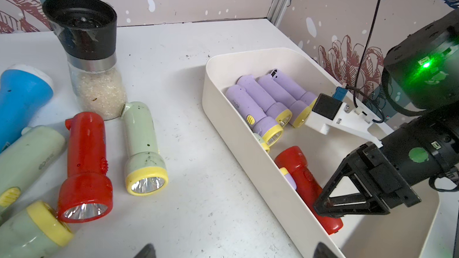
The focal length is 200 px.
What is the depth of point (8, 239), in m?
0.153
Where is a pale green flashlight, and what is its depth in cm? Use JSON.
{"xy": [146, 174], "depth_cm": 21.2}
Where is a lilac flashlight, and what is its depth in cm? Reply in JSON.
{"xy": [264, 126], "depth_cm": 31.4}
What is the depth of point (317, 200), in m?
0.257
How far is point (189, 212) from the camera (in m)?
0.247
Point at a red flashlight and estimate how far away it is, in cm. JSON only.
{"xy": [86, 190], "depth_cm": 18.8}
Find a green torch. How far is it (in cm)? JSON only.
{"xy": [0, 183], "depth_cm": 17.7}
